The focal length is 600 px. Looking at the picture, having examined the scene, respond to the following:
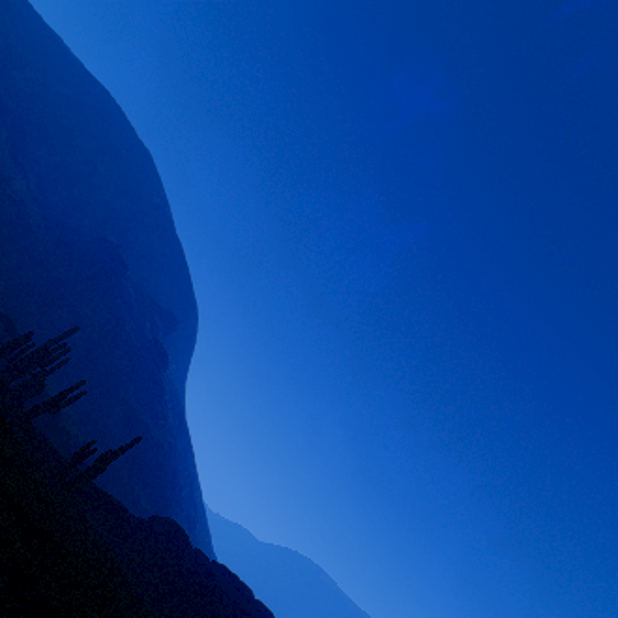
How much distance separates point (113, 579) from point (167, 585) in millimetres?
17934

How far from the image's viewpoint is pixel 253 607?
1395 inches

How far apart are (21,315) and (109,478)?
1936cm

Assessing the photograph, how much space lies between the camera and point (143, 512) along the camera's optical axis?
62671 mm

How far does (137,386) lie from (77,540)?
6386cm

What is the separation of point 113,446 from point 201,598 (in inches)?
1439

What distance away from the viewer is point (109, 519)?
103 feet

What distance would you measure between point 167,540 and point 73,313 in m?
41.6

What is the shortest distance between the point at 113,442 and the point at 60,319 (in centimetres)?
1550

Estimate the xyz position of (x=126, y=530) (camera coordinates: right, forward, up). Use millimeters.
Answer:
(-11403, 35308, -13890)

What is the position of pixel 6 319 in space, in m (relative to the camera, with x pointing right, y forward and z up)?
(-25.80, 50.72, -1.15)

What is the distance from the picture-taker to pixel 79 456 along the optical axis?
979 inches

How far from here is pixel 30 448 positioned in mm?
22842

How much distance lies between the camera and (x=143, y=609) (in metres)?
18.4

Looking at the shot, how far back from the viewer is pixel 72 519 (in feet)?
59.5

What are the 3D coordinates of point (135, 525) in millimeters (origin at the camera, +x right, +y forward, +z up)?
(-11109, 36327, -13908)

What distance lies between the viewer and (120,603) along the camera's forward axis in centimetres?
1330

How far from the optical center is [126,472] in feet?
207
